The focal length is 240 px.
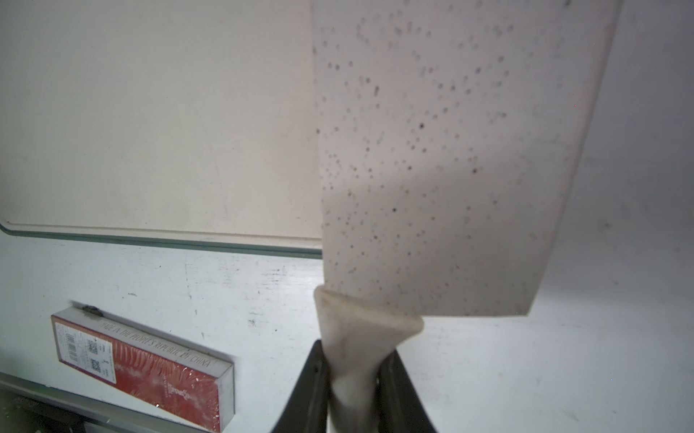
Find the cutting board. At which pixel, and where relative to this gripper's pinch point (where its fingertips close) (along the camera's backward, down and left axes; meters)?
(149,112), offset (-0.070, -0.116, 0.135)

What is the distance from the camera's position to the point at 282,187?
0.487 feet

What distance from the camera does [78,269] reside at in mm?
222

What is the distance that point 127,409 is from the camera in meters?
0.246

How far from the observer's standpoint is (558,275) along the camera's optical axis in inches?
4.69

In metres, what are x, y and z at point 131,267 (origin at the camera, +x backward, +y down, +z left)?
(-0.201, 0.040, 0.178)

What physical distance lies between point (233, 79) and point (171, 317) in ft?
0.593

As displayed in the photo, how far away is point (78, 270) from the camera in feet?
0.729

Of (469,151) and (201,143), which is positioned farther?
(201,143)

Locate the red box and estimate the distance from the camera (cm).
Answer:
(149, 371), 19.5 cm

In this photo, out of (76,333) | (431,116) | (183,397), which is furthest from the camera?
(76,333)

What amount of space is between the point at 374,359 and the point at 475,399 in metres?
0.109

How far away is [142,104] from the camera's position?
0.544 ft

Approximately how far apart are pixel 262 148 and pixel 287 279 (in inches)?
3.16

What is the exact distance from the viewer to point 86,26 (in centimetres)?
16.7

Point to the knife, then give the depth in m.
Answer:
(431, 149), 0.064 m

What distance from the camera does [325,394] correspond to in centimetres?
7.6

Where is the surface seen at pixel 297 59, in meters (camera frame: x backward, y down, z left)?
(-0.133, -0.080, 0.027)

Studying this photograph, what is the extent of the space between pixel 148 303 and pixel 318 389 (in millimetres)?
210

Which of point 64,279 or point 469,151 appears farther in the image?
point 64,279
